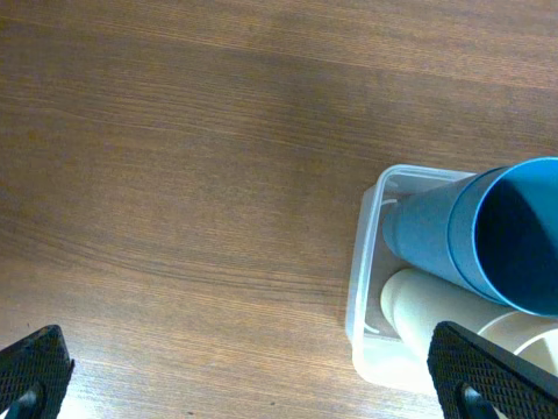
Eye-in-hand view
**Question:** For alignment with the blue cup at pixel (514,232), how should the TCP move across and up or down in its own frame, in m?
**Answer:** right by 0.204 m; down by 0.072 m

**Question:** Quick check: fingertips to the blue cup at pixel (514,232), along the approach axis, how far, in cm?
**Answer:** about 18.5 cm

